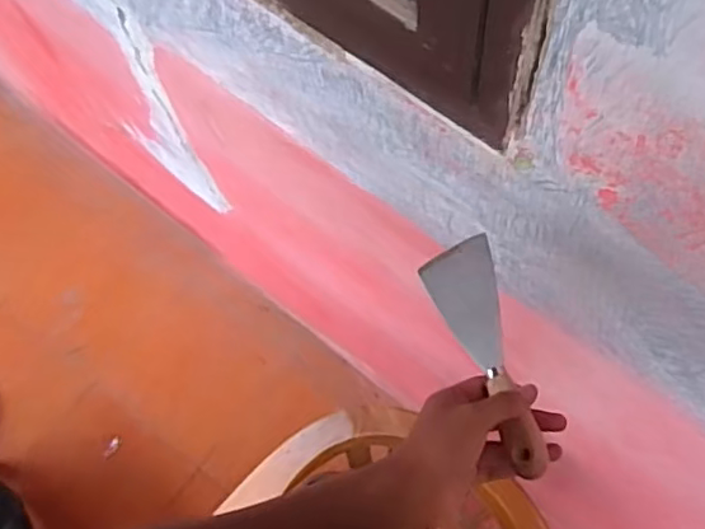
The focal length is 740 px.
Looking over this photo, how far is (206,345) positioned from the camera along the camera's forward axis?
208.5 cm

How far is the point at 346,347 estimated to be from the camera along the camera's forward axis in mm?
2010

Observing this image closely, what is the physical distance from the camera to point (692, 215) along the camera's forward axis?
1.803 ft

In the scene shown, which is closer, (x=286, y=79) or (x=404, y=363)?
(x=286, y=79)

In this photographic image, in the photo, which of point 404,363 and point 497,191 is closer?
point 497,191

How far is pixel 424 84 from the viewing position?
0.678m

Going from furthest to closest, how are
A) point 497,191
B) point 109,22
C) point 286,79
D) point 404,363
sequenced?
point 404,363 → point 109,22 → point 286,79 → point 497,191

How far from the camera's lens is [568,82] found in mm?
532

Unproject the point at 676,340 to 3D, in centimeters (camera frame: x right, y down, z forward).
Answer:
(32.0, 7.5, 71.2)

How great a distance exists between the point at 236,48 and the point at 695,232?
594 mm

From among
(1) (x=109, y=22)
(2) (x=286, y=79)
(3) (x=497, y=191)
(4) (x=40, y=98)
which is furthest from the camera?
(4) (x=40, y=98)

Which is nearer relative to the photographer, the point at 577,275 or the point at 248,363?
the point at 577,275

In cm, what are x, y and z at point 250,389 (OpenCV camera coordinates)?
(-27.8, 34.4, 205.3)

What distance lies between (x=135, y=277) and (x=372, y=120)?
145.9 cm

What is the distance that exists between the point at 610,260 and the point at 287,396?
1.454 m

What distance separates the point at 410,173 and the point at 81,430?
154.6cm

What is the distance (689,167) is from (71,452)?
6.264ft

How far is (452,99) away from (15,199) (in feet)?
6.398

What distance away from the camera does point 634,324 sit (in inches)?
29.56

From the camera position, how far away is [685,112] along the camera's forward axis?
472 mm

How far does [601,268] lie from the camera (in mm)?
713

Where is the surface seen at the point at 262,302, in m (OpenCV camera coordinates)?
(-0.249, 0.104, 2.070)

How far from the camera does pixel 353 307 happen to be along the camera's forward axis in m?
1.902
